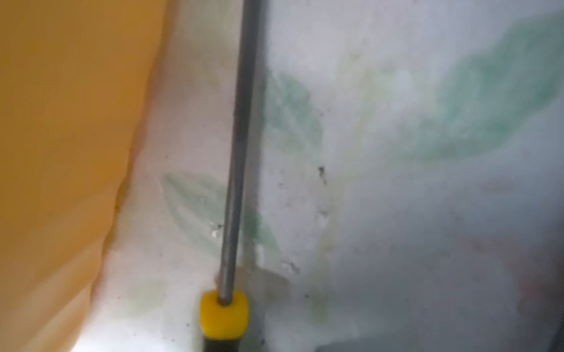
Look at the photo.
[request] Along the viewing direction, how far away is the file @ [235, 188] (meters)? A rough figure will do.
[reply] 0.09 m or so.
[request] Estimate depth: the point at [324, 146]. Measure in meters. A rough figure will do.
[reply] It's roughly 0.08 m from the lens.
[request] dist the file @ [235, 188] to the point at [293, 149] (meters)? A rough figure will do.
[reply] Best guess: 0.02 m.
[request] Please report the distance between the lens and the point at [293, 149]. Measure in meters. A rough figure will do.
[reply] Its depth is about 0.08 m.
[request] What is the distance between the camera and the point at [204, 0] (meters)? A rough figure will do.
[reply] 0.08 m, roughly.
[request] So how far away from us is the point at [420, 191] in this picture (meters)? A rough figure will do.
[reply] Close to 0.08 m.
